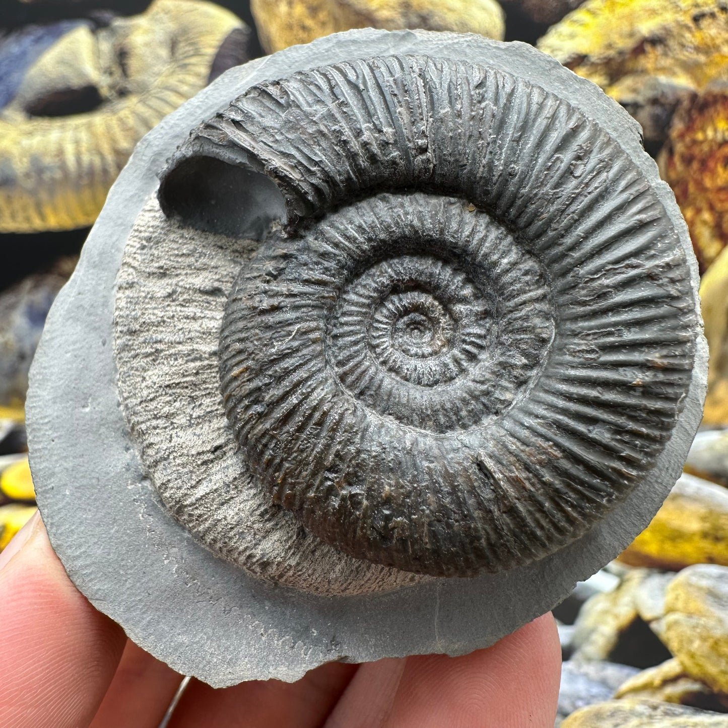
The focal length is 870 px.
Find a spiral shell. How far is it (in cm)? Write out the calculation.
Position in the image: (407, 322)
Endpoints: (119, 331), (691, 314)
Apparent size = sqrt((691 - 119)^2 + (331 - 314)^2) = 572 px
Real size: about 6.8 cm
Distance = focal length * real size / apparent size = 870 * 6.8 / 572 = 10.3 cm
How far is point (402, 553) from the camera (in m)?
0.103
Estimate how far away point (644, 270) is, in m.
0.101
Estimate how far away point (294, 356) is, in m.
0.102
